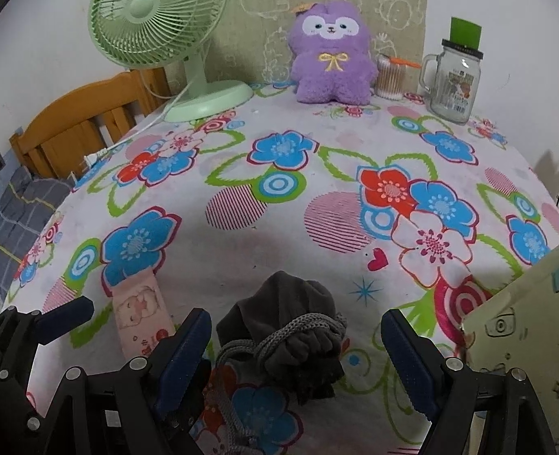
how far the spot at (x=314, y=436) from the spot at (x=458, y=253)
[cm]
Straight line: 15.9 centimetres.
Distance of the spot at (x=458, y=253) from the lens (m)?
Somewhere near 0.153 metres.
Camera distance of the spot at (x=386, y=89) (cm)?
Close to 36.5 centimetres.
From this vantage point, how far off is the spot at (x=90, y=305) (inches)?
Roughly 5.4 inches.
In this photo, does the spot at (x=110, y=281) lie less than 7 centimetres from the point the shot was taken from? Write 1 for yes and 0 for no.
0
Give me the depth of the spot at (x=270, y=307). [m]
Maybe 0.114 metres.
